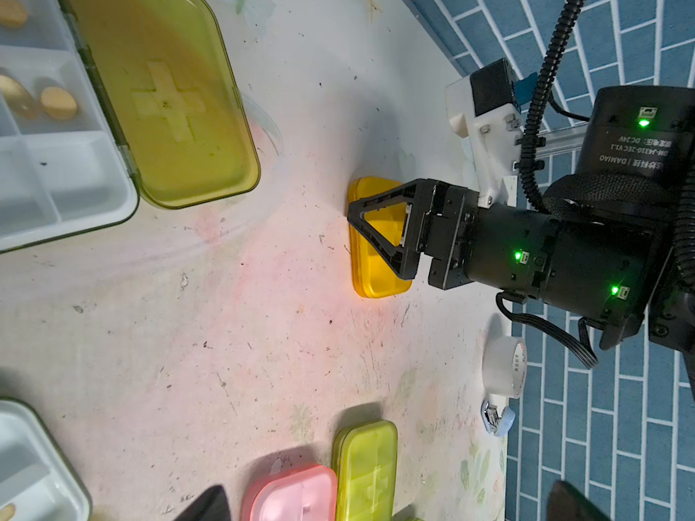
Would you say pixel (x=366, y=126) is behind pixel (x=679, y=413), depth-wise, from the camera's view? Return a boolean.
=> False
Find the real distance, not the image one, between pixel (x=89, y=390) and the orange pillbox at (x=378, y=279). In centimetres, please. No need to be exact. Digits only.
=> 20
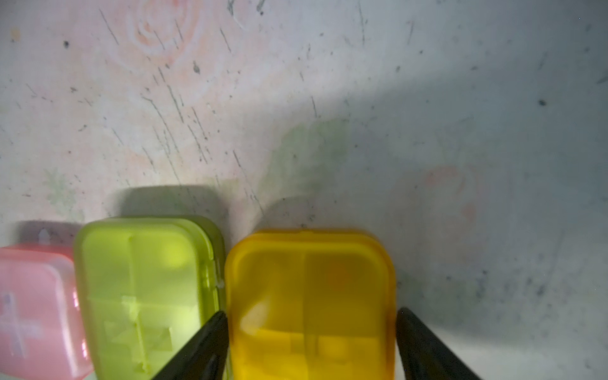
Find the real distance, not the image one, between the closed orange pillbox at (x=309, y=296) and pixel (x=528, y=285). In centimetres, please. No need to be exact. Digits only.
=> 9
